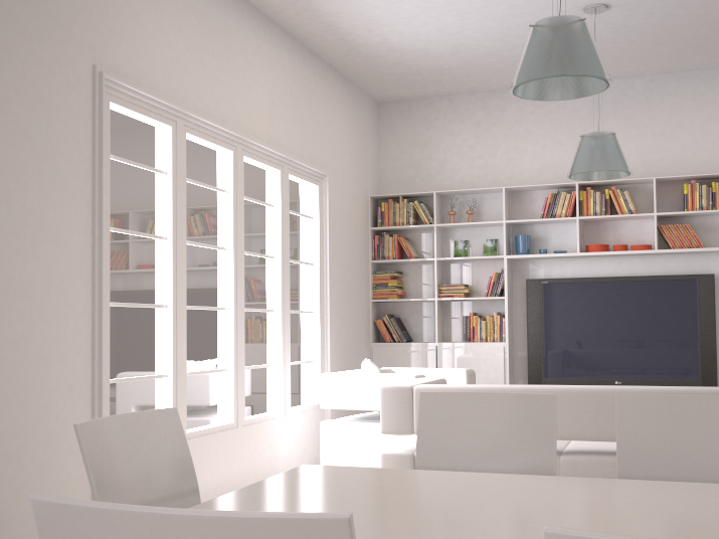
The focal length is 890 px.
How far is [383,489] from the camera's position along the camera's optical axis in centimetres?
237

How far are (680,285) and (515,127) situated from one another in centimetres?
218

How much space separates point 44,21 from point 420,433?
2.71 meters

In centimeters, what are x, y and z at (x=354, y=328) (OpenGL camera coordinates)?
(-5, -55, -834)

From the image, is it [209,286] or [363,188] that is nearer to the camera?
[209,286]

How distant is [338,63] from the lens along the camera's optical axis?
7.93 meters

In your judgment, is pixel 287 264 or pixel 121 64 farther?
pixel 287 264

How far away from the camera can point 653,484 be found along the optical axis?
2.42 meters

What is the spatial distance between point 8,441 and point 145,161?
74.0 inches

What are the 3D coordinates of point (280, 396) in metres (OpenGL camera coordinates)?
(-0.60, -0.97, -6.74)

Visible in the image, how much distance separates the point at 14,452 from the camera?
3.92 m

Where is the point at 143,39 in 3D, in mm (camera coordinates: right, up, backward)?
(-1226, 1302, -5056)

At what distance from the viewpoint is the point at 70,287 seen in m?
4.35

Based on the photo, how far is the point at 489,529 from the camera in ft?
6.19

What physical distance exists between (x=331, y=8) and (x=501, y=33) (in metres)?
1.48

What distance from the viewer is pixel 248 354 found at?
6.31 meters

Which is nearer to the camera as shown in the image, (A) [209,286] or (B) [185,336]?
(B) [185,336]

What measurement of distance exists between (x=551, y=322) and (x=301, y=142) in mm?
2993

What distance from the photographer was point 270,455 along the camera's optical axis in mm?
6475

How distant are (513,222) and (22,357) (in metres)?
5.42

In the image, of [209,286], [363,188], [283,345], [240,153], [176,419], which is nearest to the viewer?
[176,419]

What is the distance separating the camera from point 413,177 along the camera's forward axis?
9.14 metres

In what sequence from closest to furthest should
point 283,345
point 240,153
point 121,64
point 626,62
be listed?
point 121,64 → point 240,153 → point 283,345 → point 626,62
